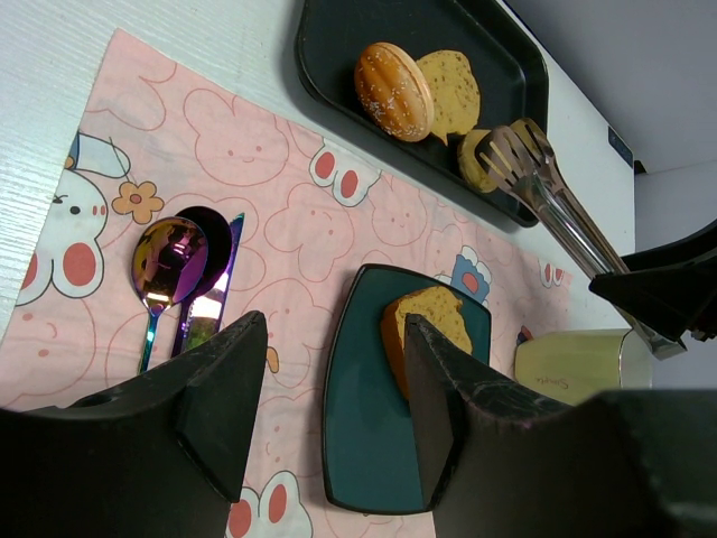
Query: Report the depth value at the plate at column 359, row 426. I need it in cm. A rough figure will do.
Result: ~32 cm
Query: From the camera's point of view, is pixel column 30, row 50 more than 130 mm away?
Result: yes
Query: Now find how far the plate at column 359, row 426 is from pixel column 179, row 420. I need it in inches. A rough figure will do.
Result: ~10 in
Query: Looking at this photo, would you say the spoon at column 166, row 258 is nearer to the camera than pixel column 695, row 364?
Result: yes
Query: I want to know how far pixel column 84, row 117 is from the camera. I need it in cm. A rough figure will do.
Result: ~24 cm
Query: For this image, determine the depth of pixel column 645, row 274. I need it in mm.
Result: ~354 mm
